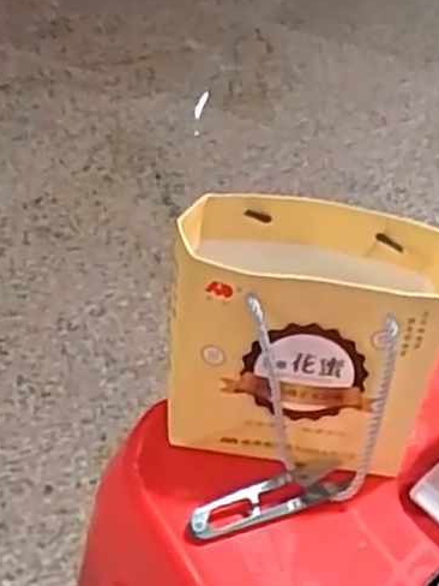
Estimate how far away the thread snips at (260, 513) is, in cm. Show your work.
Edges: (190, 538), (346, 481)
True span ~ 10.1 cm
Span in the image = sqrt((346 - 190)**2 + (538 - 481)**2) = 166 px
Focal length ~ 860 px
Distance = focal length * true span / span in the image = 860 * 10.1 / 166 = 52.3 cm
